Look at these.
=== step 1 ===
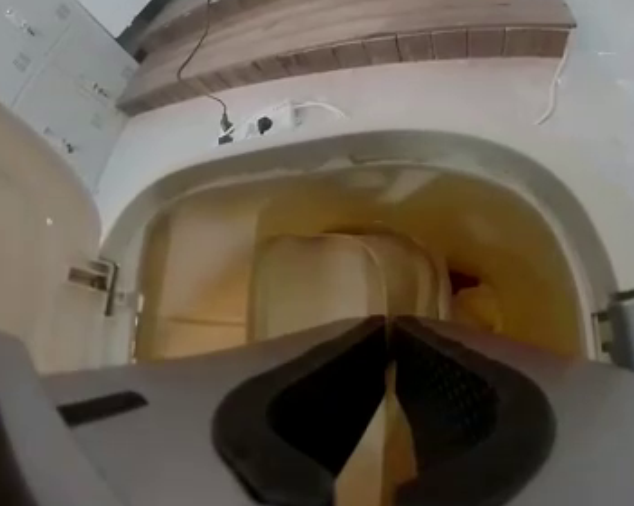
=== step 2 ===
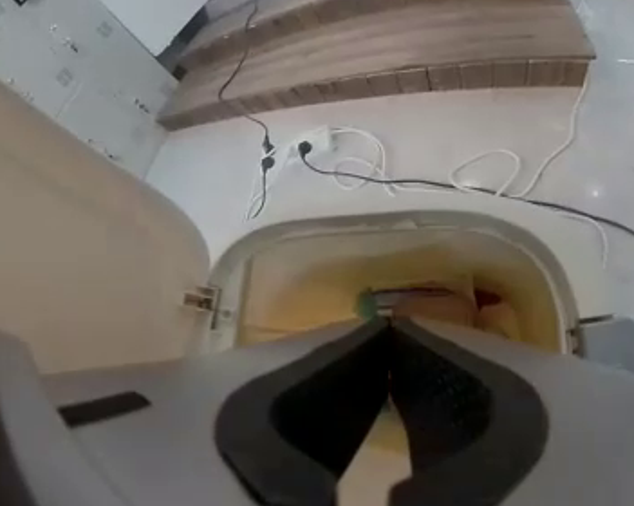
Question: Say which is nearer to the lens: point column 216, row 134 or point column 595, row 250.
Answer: point column 595, row 250

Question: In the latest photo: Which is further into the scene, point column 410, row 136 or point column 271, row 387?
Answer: point column 410, row 136

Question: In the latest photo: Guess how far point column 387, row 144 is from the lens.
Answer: about 0.638 meters

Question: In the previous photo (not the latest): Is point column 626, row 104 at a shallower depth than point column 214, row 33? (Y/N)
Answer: Y

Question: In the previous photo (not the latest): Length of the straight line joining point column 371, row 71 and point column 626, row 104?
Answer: about 0.636 meters

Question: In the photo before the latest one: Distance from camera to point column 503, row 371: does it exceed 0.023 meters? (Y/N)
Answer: Y

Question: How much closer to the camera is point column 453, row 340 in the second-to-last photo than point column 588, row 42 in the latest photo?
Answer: 0.219 meters

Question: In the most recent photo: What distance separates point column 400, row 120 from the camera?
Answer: about 0.634 meters

